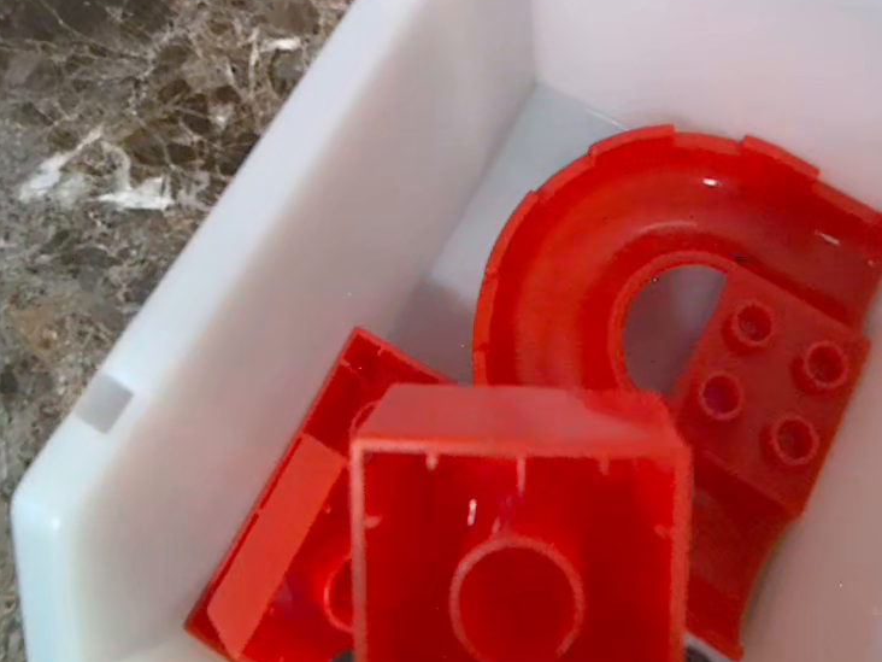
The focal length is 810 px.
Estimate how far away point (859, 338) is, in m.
0.171
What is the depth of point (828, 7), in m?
0.144
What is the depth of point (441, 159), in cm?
18.0
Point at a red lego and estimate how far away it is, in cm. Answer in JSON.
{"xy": [519, 493], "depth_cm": 7.5}
